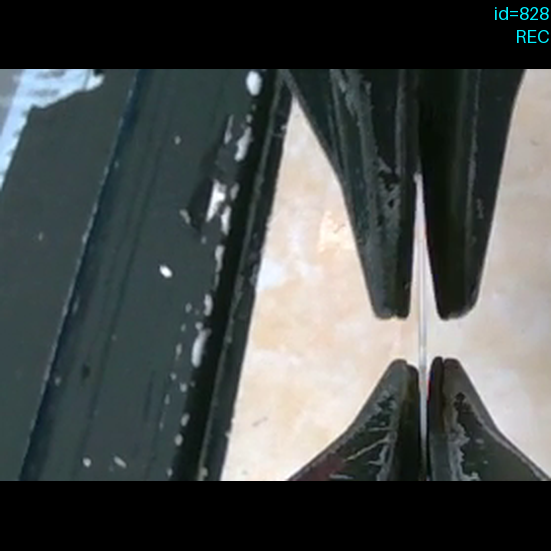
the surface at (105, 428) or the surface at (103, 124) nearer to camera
Of the surface at (105, 428) and the surface at (103, 124), the one in front from the camera's view is the surface at (105, 428).
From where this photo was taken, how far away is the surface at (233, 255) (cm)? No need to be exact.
Looking through the camera, the surface at (233, 255) is about 36 centimetres away.
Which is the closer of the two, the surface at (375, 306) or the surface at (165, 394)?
In the comparison between the surface at (375, 306) and the surface at (165, 394), the closer to the camera is the surface at (375, 306).
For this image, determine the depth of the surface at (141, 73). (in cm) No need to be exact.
From the viewpoint of this photo, the surface at (141, 73) is 42 centimetres away.
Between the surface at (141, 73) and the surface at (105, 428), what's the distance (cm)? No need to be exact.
Between the surface at (141, 73) and the surface at (105, 428), the distance is 17 centimetres.
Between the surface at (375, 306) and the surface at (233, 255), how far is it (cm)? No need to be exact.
Between the surface at (233, 255) and the surface at (375, 306), the distance is 21 centimetres.
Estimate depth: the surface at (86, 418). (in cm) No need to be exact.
The range from the camera to the surface at (86, 418) is 35 centimetres.
